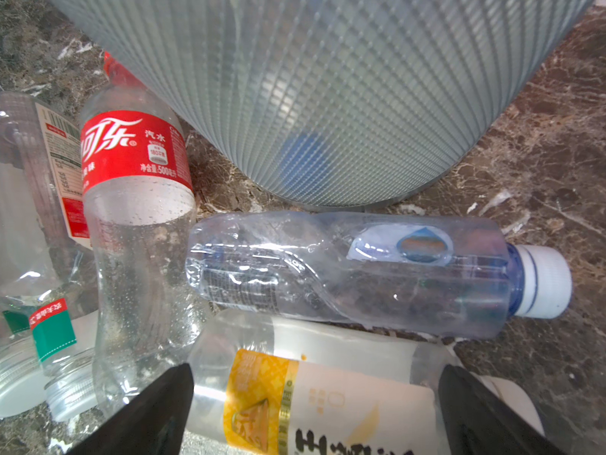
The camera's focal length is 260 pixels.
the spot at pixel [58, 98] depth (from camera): 280 mm.
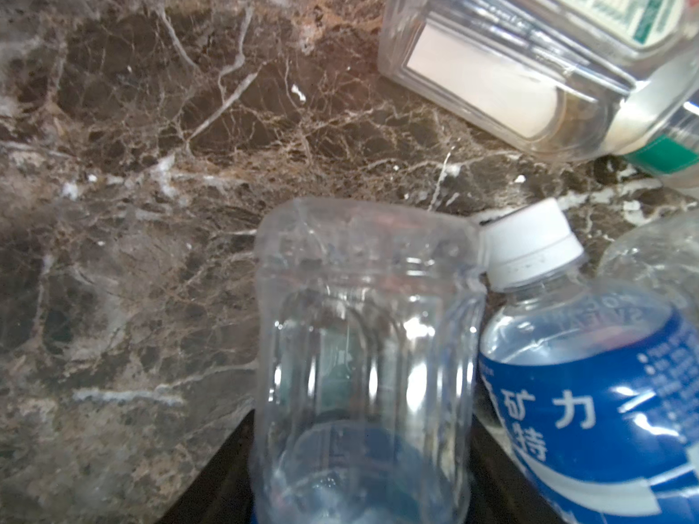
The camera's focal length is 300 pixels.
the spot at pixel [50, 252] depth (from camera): 140 mm.
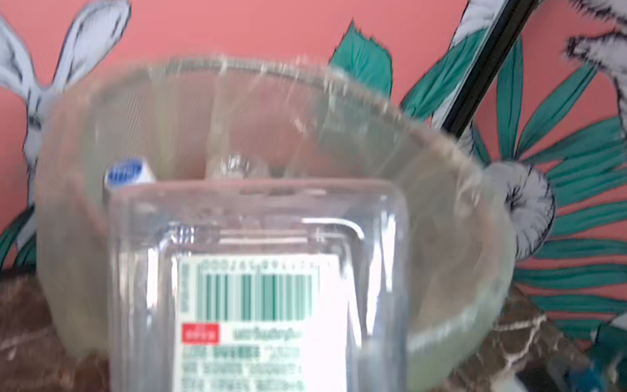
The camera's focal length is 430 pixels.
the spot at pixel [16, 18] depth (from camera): 364 mm.
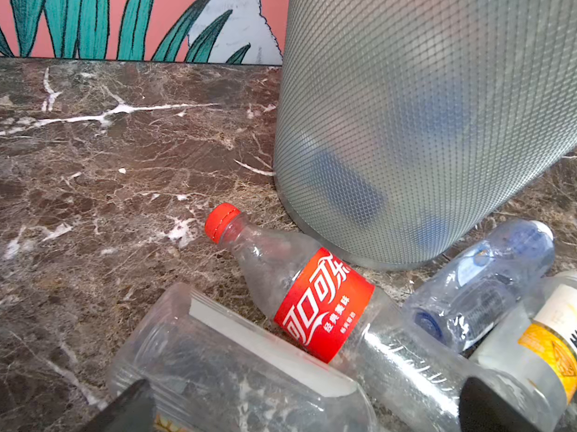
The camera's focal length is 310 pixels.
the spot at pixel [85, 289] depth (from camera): 237 mm.
